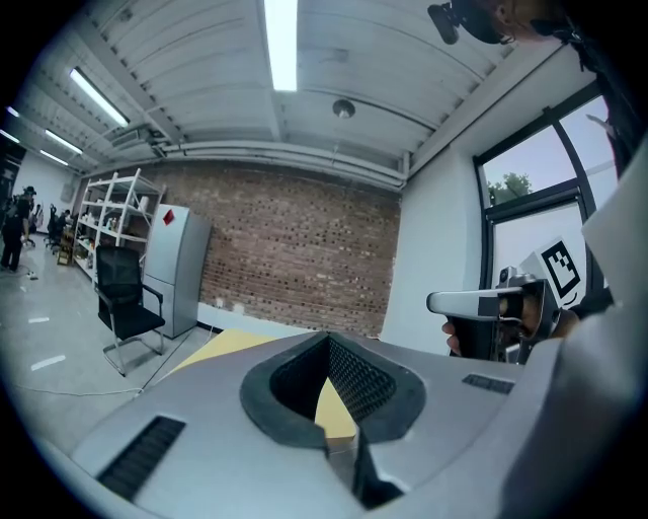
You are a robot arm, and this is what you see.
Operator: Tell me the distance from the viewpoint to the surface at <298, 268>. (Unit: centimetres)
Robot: About 189.0 centimetres
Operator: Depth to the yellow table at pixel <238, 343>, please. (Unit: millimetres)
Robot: About 631 millimetres
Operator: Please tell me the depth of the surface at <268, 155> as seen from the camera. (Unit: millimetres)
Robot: About 1666 millimetres
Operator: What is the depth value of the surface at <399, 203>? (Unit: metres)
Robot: About 2.095 metres
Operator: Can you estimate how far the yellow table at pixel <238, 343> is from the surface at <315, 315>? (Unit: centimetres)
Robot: About 132.2 centimetres
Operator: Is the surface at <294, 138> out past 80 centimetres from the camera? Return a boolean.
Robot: True
